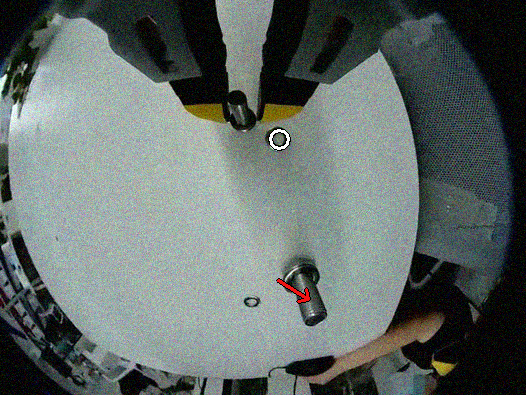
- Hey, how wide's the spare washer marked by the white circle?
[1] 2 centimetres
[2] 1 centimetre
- [1]
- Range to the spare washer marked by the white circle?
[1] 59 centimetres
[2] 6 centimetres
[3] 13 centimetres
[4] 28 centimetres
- [3]
